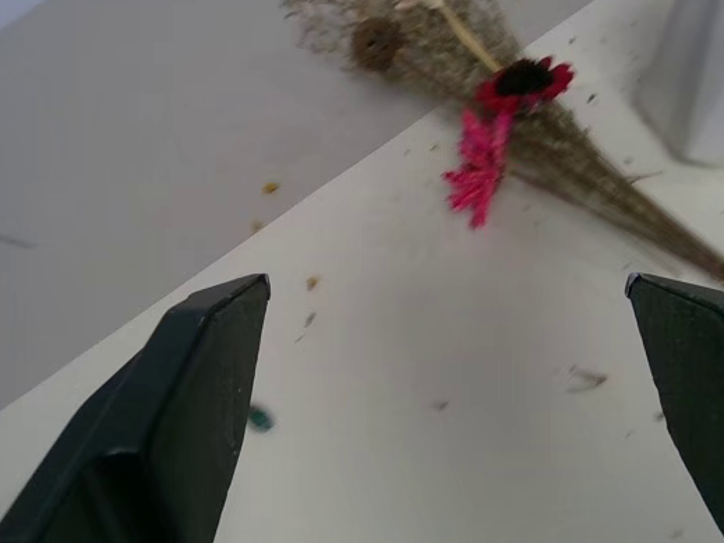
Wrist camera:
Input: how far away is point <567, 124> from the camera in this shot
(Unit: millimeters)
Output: 285 mm or so.
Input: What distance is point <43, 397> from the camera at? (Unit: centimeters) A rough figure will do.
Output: Its depth is about 35 cm.
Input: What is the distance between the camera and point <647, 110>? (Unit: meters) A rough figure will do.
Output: 0.28 m from the camera.
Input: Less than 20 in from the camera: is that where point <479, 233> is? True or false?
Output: true
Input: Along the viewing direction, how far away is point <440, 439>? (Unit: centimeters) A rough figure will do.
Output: Estimated at 25 cm.
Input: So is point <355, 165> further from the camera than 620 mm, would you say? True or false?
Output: false
